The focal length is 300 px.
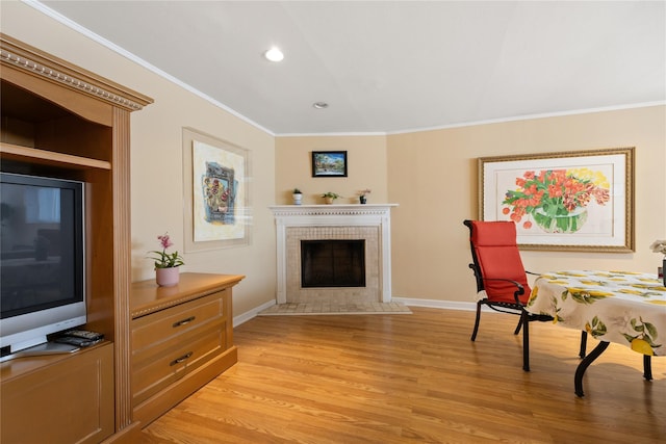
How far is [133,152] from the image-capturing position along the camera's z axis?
223 cm

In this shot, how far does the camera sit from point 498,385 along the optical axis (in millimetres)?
2039

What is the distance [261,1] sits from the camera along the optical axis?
173 cm

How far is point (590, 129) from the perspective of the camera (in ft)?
11.1

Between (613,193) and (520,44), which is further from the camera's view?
(613,193)

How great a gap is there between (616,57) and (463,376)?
2748 millimetres

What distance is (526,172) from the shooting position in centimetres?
359

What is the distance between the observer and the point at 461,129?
3857mm

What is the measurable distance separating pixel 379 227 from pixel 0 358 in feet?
11.7

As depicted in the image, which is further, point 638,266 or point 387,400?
point 638,266

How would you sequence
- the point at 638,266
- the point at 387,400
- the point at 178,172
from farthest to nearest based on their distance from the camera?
the point at 638,266
the point at 178,172
the point at 387,400

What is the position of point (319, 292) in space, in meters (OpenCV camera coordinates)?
(-0.18, 0.99, 4.16)

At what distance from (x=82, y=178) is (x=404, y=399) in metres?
2.25

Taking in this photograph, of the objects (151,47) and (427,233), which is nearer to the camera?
(151,47)

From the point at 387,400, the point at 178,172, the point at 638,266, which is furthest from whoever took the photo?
the point at 638,266

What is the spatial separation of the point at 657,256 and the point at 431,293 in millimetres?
2374

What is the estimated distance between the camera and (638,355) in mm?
2447

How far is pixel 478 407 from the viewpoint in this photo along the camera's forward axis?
1.81 metres

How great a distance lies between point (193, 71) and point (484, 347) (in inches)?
137

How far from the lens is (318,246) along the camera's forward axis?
4.28m

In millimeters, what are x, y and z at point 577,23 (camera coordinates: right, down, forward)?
(1593, -1297, 1938)

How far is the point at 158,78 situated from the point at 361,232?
2.84 meters

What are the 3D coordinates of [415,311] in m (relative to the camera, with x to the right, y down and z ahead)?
(1.05, 1.14, 3.77)
